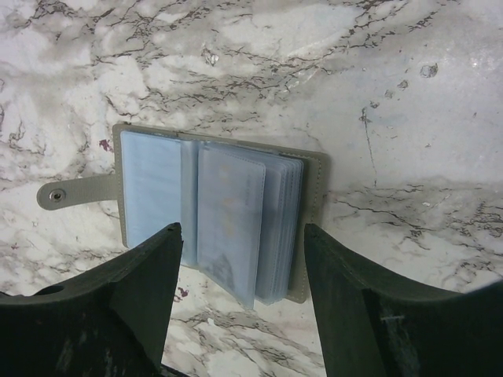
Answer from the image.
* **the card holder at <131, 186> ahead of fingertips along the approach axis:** 0.068 meters
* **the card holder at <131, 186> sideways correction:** left by 0.084 meters
